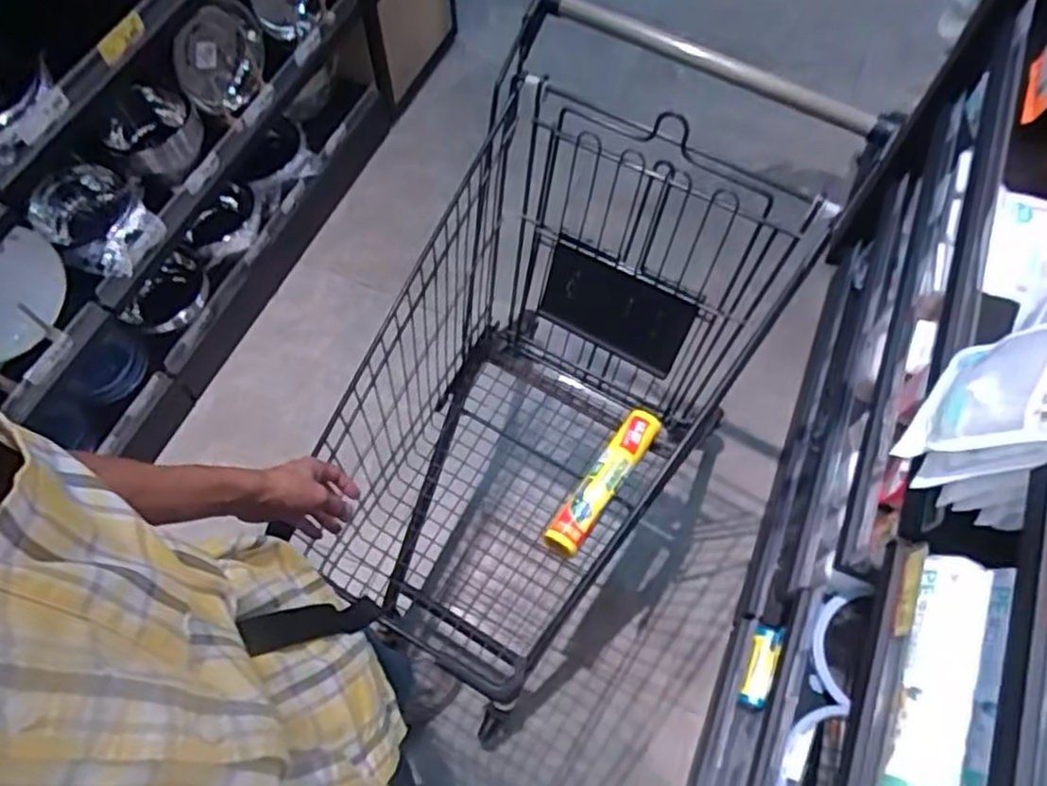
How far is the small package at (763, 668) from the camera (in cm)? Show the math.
Edges: (771, 627), (751, 709)
Real size ≈ 14.6 cm
Size in pixels = √((771 − 751)² + (709 − 627)²) = 84 px
Focal length ≈ 710 px
Depth = focal length × real size ÷ size in pixels = 710 × 14.6 ÷ 84 = 123.4 cm
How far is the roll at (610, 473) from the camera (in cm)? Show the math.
Edges: (649, 413), (554, 549)
Real size ≈ 25.5 cm
Size in pixels = √((649 − 554)² + (549 − 413)²) = 166 px
Depth = focal length × real size ÷ size in pixels = 710 × 25.5 ÷ 166 = 109.1 cm
